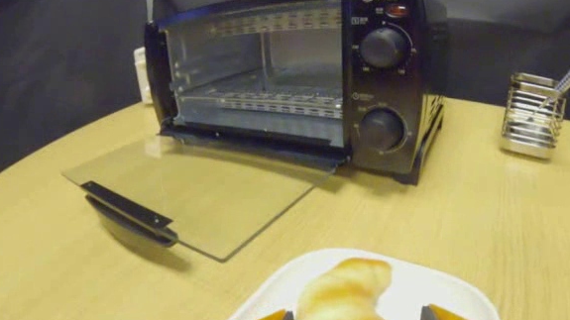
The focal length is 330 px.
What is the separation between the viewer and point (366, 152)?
0.28m

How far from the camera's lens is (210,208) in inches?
11.01

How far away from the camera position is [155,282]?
20.0cm

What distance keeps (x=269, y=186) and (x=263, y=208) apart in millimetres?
38

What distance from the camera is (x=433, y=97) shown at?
0.945 ft

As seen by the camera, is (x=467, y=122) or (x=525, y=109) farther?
(x=467, y=122)

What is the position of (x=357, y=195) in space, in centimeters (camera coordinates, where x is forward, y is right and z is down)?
(27.3, 6.3, 3.5)

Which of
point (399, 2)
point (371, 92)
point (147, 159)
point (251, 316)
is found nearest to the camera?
point (251, 316)

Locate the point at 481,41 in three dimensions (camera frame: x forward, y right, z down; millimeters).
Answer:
(548, 399, -307)

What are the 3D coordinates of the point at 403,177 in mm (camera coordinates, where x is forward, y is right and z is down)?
(280, 110, 18)

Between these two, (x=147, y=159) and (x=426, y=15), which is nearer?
(x=426, y=15)

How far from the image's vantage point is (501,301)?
138mm

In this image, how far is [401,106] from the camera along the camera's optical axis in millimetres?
239

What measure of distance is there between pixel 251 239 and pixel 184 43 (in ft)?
1.03

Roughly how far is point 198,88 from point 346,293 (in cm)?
39.0

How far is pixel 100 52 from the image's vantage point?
81.9cm

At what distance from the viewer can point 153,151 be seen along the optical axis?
0.45 m

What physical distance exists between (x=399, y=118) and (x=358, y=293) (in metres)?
0.17

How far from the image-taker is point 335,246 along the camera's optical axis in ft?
0.70

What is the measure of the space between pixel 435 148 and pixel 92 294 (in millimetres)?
388

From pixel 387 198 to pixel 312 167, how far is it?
9.2 cm

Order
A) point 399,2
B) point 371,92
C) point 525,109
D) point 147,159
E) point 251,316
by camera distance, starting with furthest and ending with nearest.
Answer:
1. point 147,159
2. point 525,109
3. point 371,92
4. point 399,2
5. point 251,316

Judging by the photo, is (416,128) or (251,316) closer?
(251,316)
